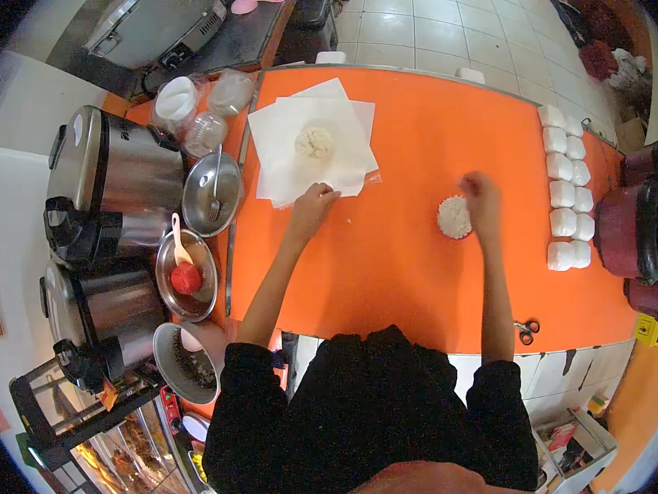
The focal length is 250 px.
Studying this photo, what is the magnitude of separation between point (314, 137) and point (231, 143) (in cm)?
24.3

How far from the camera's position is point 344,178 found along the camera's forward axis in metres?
0.527

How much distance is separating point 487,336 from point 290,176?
1.686 ft

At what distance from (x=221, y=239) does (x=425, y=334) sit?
55.5cm

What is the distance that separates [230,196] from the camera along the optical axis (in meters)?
0.605

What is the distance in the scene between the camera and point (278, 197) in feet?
1.838

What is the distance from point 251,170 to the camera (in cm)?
57.6

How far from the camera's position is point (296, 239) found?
451mm

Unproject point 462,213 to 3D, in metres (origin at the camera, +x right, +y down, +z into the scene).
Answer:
(0.265, -0.067, 0.452)

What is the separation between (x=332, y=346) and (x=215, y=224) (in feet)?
1.382

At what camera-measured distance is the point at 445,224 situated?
0.461 m

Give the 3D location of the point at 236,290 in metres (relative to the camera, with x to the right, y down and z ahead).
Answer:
(-0.235, 0.110, 0.610)

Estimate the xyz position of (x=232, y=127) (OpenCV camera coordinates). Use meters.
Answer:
(-0.259, -0.315, 0.583)

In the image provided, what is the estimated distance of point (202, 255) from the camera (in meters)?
0.650

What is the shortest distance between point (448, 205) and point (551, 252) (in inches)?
12.49

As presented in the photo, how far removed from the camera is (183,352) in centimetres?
63.4

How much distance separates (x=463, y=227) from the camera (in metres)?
0.455
